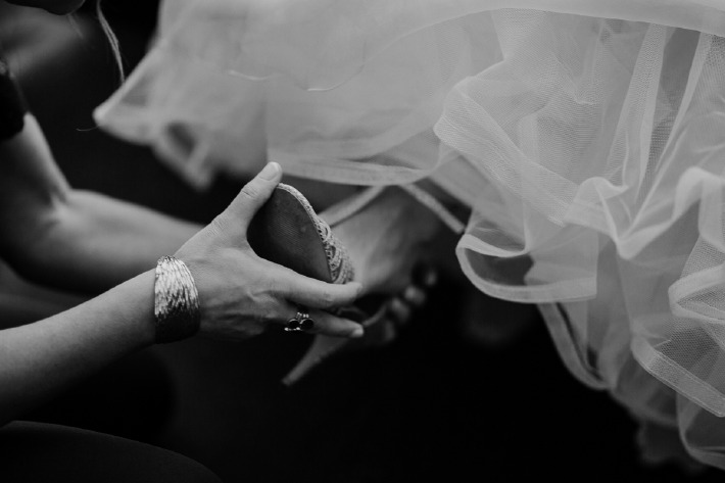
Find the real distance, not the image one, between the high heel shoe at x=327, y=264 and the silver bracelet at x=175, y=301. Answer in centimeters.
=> 12.1
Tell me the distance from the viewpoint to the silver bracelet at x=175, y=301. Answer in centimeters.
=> 79.9
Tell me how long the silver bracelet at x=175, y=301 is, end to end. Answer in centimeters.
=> 5.7
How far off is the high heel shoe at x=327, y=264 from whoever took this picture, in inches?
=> 33.8
